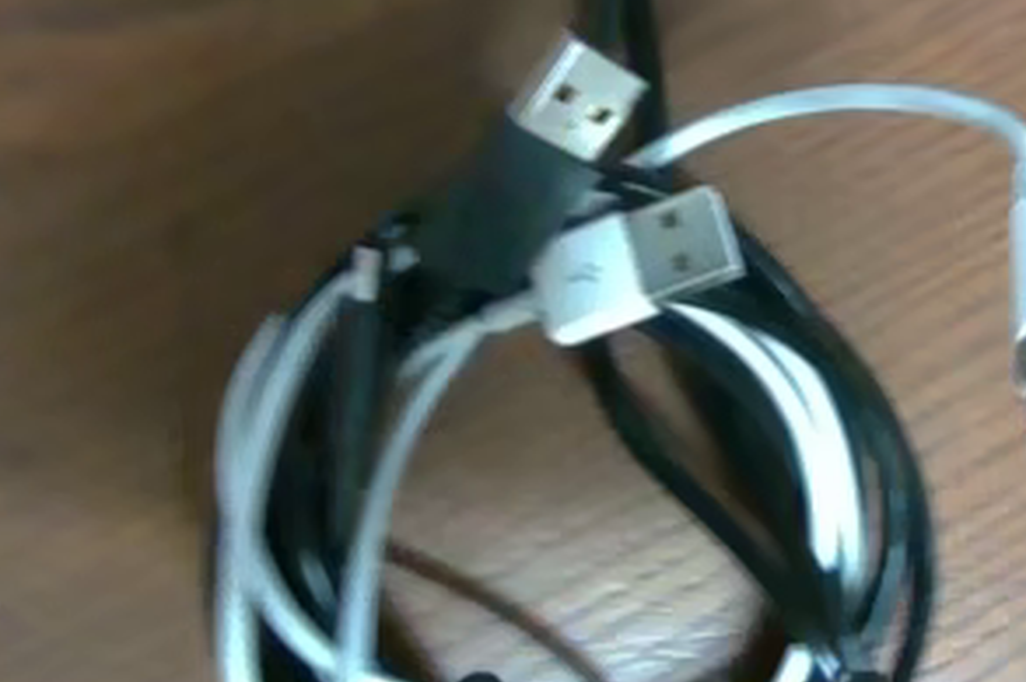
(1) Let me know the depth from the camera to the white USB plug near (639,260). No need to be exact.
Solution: Approximately 14 cm
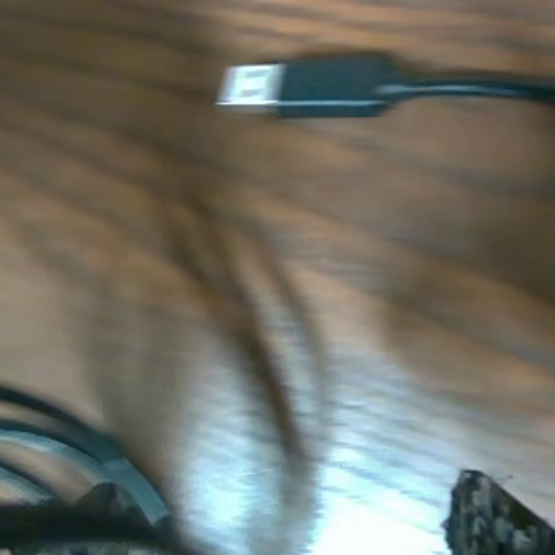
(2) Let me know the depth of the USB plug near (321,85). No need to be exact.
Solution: Approximately 15 cm
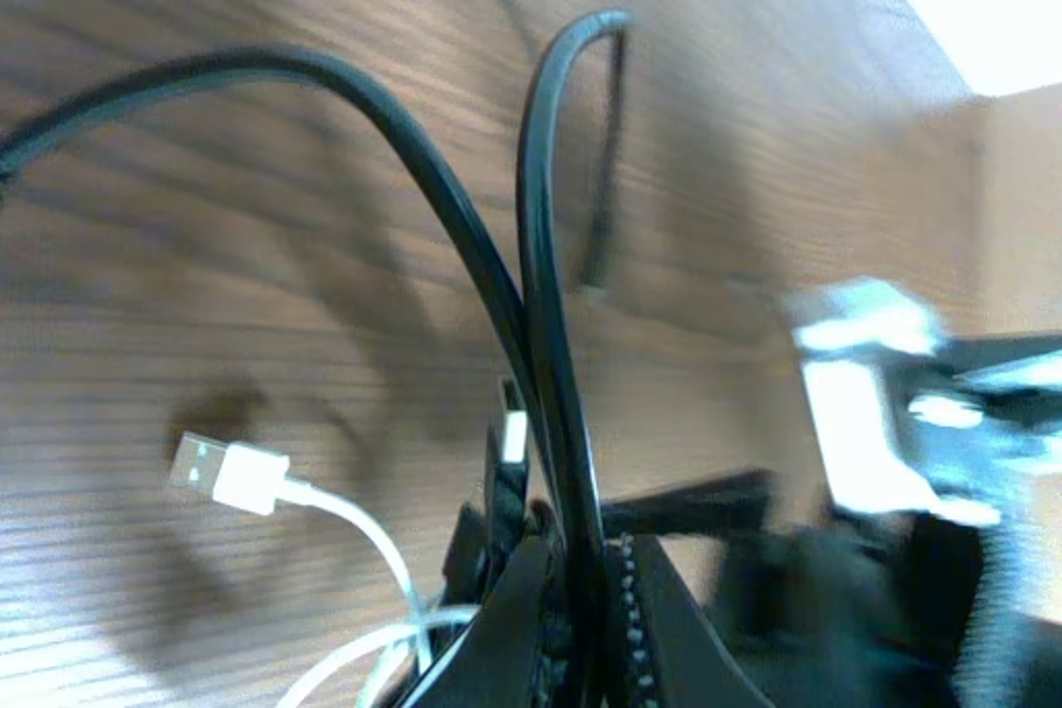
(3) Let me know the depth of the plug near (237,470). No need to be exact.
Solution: Approximately 18 cm
